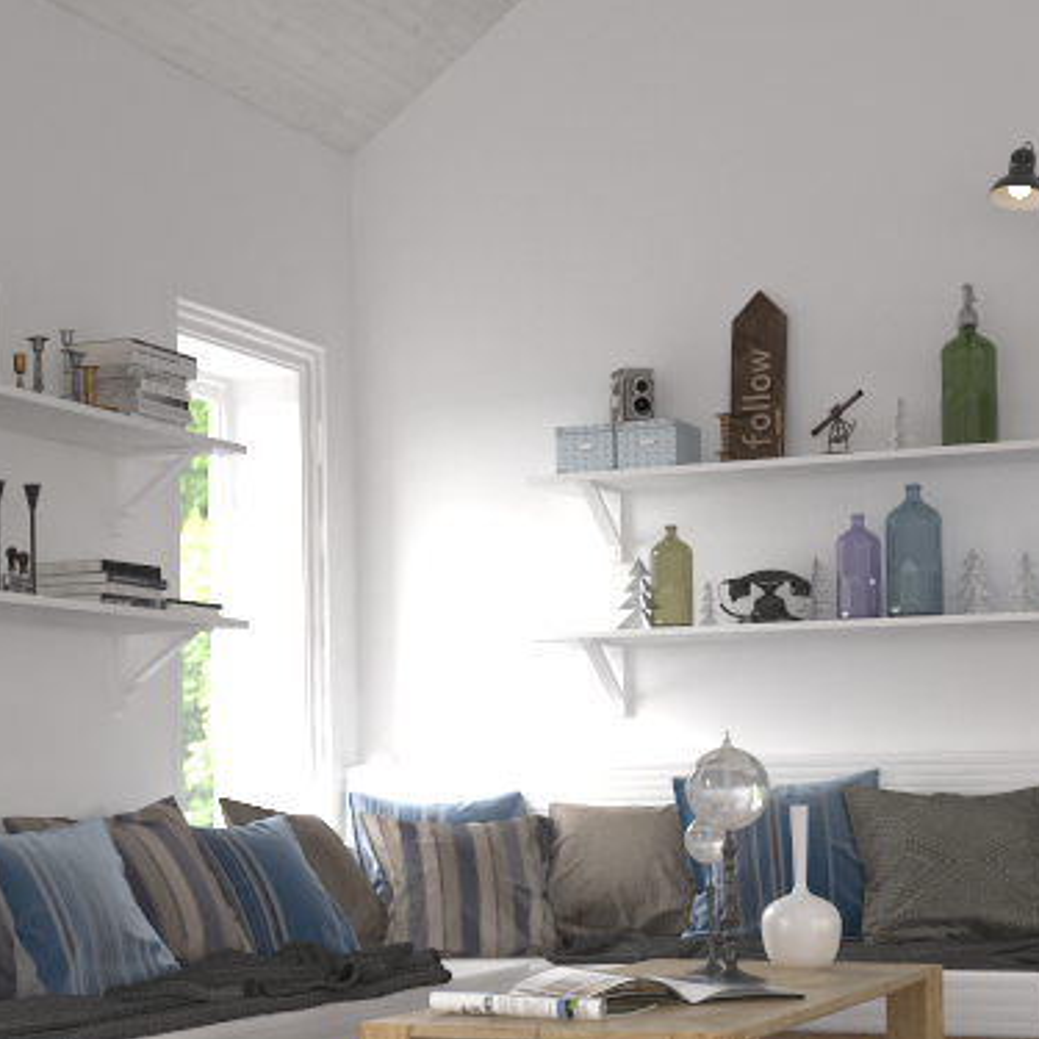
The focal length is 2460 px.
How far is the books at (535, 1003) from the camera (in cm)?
401.0
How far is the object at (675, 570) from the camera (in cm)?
636.2
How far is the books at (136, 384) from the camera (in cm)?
560.4
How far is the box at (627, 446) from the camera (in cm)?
648.4
